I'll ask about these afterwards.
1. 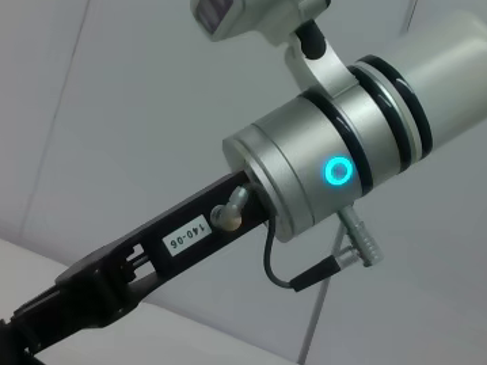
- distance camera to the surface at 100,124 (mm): 976
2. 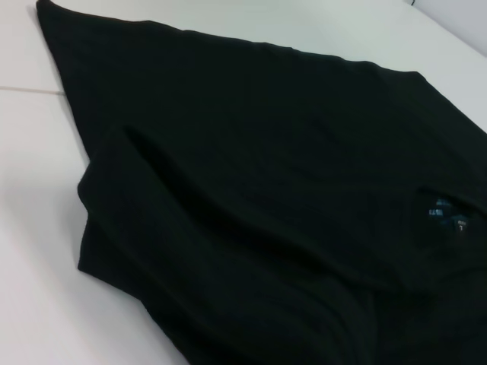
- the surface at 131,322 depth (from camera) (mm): 213
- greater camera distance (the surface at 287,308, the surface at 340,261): surface at 340,261
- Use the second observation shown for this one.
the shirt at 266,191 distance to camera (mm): 326
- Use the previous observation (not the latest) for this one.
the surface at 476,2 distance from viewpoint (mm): 831
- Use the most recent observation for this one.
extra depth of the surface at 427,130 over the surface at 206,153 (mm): 194
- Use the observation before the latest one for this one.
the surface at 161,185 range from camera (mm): 951
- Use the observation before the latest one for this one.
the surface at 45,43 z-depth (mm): 1000
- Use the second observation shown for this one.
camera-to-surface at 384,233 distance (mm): 342
